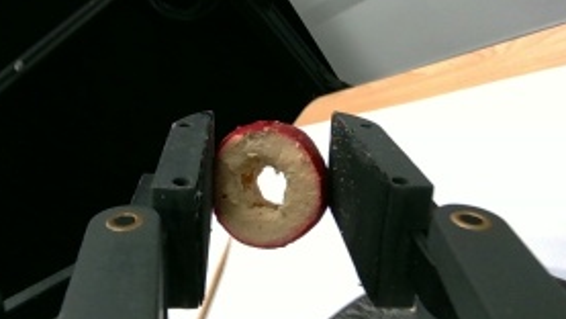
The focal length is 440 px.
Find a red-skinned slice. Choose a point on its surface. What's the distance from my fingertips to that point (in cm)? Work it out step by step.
Where the fingertips would meet: at (272, 158), depth ~ 11.2 cm
Red-skinned slice: at (264, 223), depth ~ 10.9 cm
Forward = object depth - fingertip depth = 10.9 - 11.2 = -0.3 cm
Right of the fingertips ~ -0.2 cm
Down from the fingertips ~ 1.6 cm
Distance = sqrt(forward**2 + right**2 + down**2) = sqrt((-0.3)**2 + (-0.2)**2 + 1.6**2) = 1.6 cm
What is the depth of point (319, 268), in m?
0.35
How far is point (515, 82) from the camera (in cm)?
35.4
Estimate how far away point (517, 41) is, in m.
0.43
